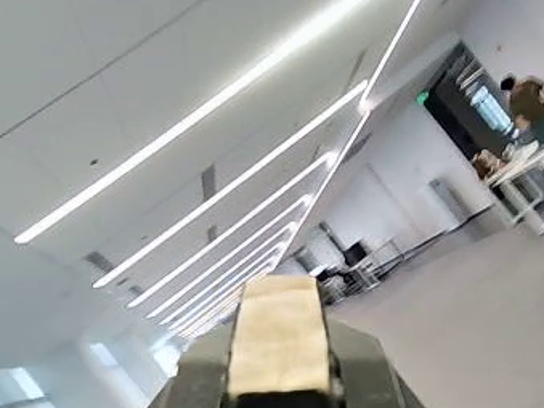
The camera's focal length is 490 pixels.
Q: The surface at (x=294, y=391) and the surface at (x=310, y=299): which one is nearer to the camera?
A: surface at (x=294, y=391)
Q: What is the distance between the camera and the wooden leg at (x=276, y=339)? Give it in cm.
A: 7.7
Q: Checking: how far is the surface at (x=377, y=394) from my camera right now? Give it in cm.
A: 6.4
Q: Find the distance between the surface at (x=273, y=330) and the camera. Give it in cm.
A: 7.9
Q: Camera distance of the surface at (x=281, y=370)? Give it in cm.
A: 6.9
Q: Determine whether the surface at (x=331, y=373) is positioned at a distance of less than 11 cm from the camera.
A: yes
